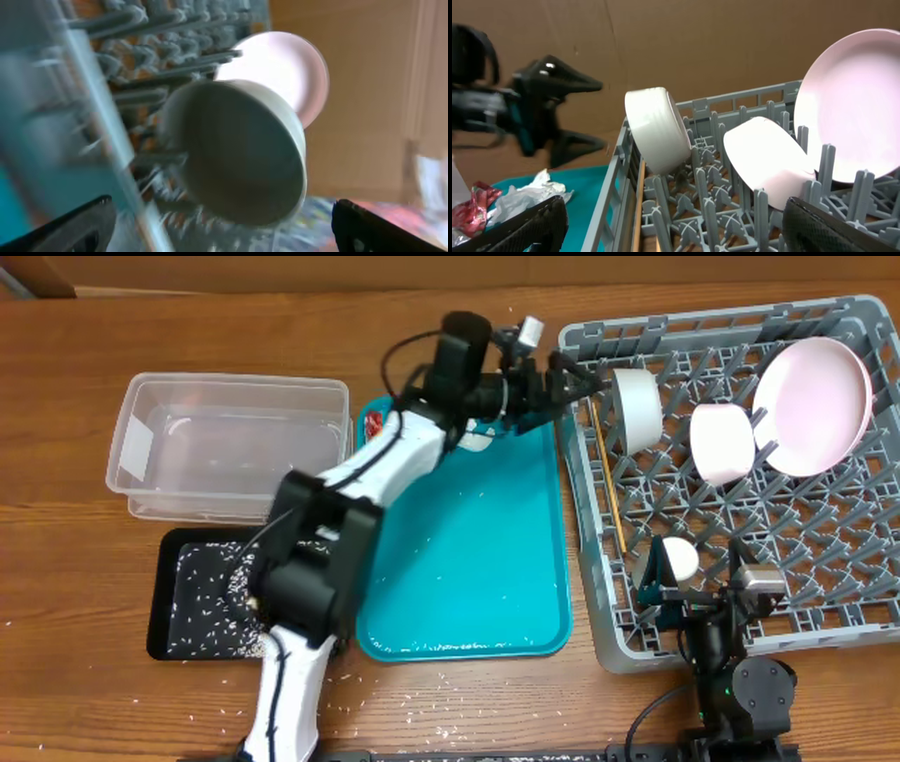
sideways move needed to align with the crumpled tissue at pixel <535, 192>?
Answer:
Left: 25.1 centimeters
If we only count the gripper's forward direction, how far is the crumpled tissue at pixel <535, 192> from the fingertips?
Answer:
Roughly 24.5 centimeters
